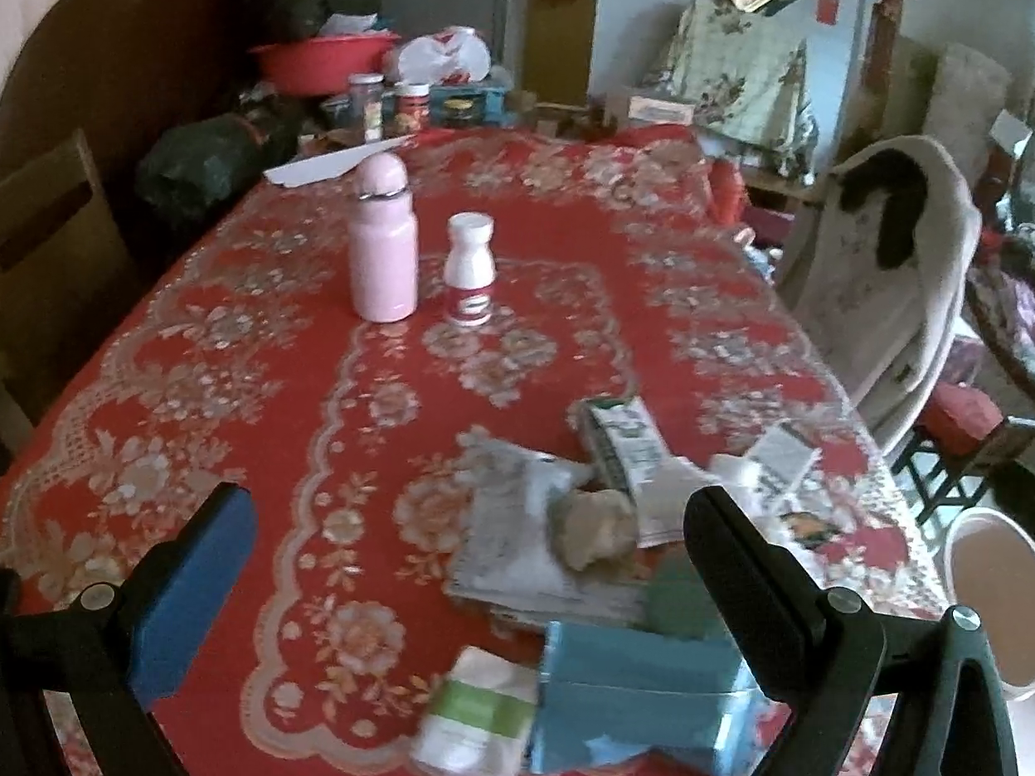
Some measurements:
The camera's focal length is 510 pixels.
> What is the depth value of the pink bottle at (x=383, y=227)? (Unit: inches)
18.0in.
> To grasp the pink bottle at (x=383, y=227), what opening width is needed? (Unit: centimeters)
6.4cm.
